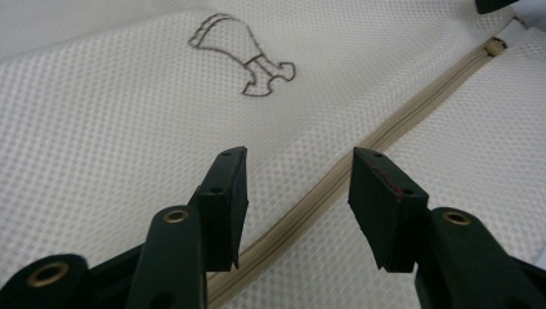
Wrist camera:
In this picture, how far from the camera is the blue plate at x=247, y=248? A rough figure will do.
I can't tell, because I don't see any blue plate.
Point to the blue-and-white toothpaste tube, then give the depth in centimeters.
This photo doesn't show any blue-and-white toothpaste tube.
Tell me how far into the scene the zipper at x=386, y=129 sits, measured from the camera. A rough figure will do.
In camera coordinates, the zipper at x=386, y=129 has a depth of 19 cm.
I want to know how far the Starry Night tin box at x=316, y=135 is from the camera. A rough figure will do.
I can't see the Starry Night tin box here.
